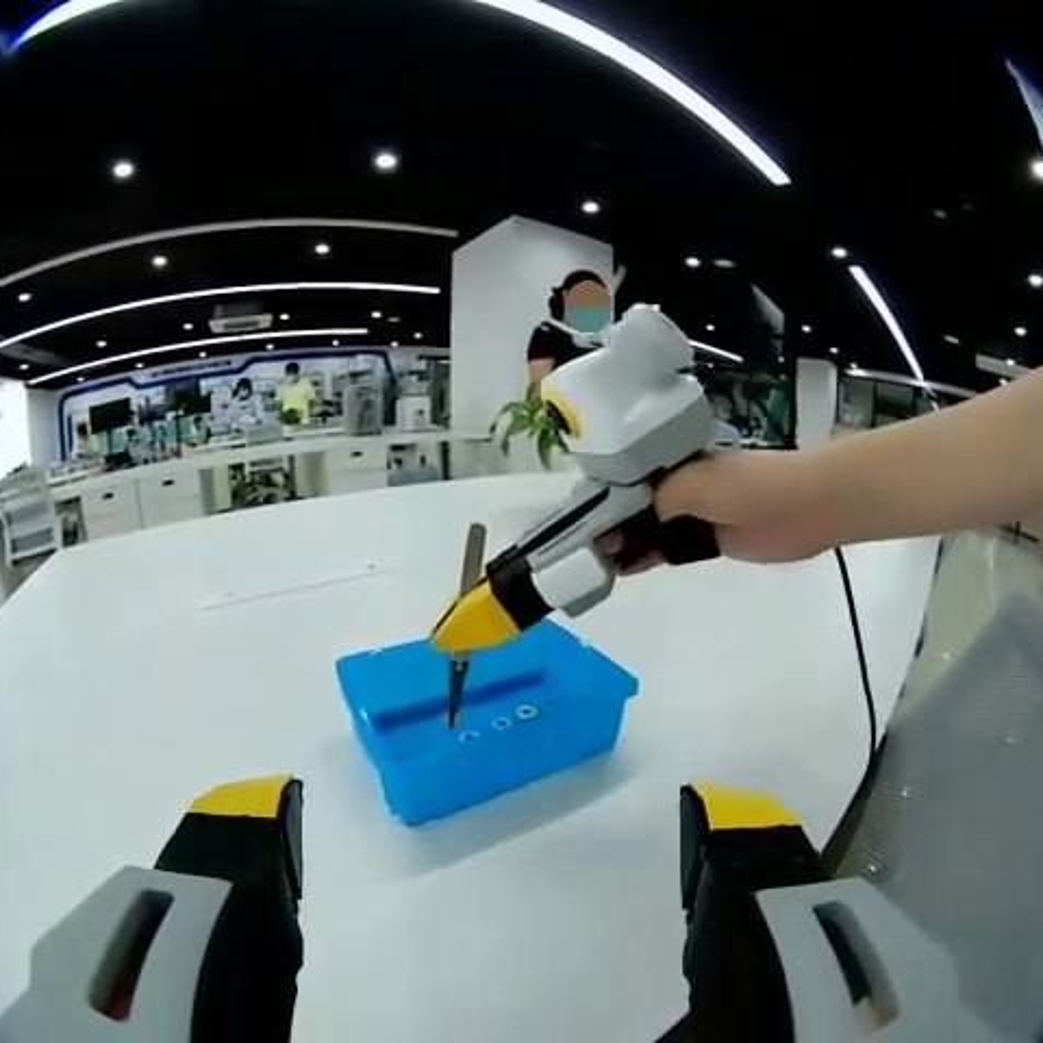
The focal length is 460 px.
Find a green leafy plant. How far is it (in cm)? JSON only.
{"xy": [526, 418], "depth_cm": 78.8}
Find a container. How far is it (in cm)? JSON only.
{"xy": [546, 696], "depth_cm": 34.5}
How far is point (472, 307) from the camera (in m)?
3.075
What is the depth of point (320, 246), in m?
3.222
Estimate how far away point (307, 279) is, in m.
3.688
